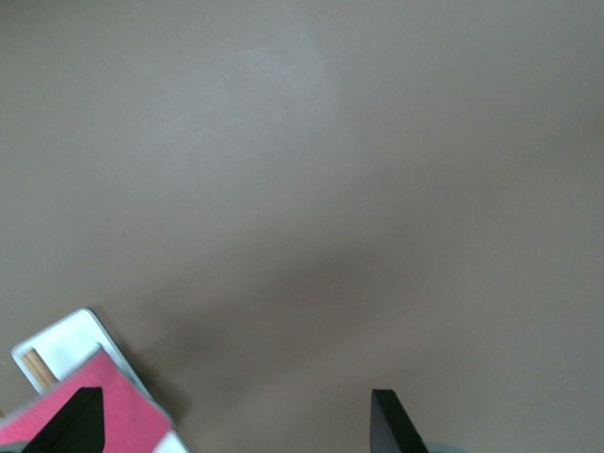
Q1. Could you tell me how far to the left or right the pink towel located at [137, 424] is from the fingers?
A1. 0.120 metres left.

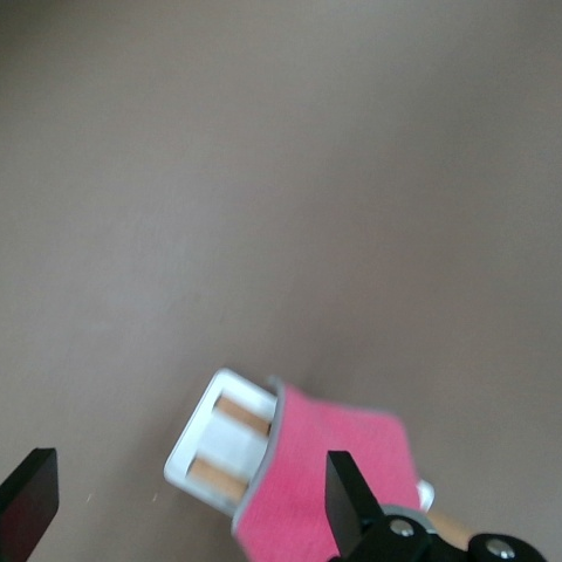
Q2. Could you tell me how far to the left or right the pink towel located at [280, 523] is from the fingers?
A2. 0.046 metres right.

